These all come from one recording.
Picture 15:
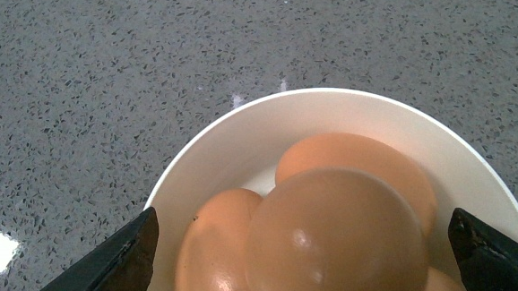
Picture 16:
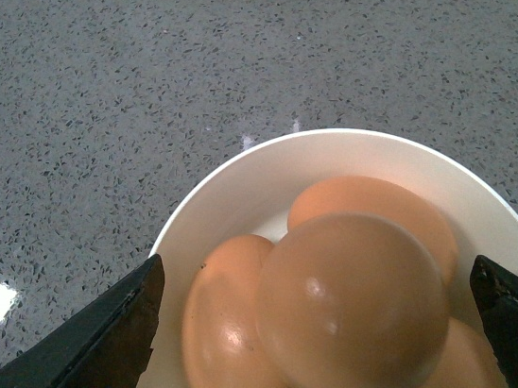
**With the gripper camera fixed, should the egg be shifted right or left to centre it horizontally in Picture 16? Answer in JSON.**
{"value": "left"}

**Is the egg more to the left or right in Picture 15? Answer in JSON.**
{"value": "right"}

